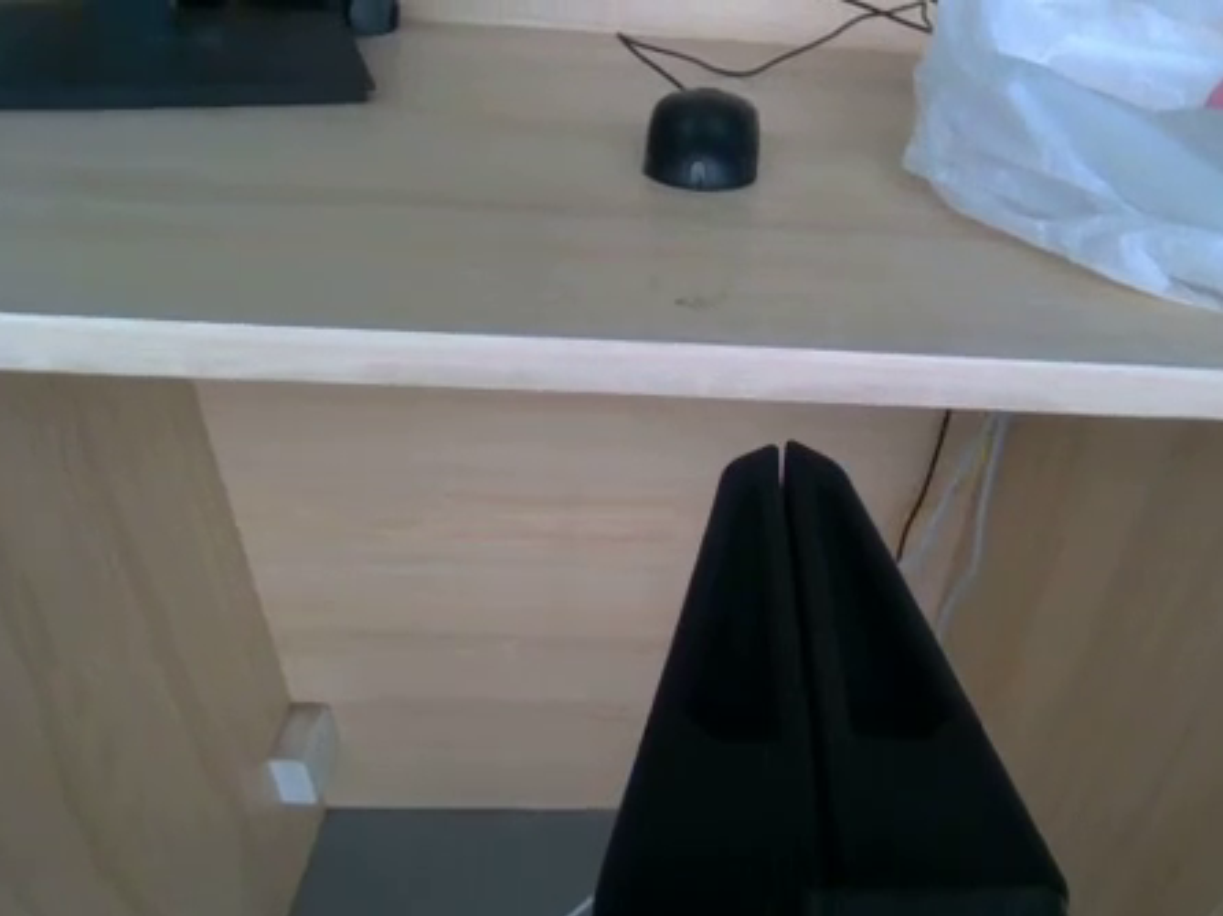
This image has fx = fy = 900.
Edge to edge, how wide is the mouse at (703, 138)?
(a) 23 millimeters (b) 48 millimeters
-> (b) 48 millimeters
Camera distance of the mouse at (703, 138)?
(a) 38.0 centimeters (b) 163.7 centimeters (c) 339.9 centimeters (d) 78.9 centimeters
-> (a) 38.0 centimeters
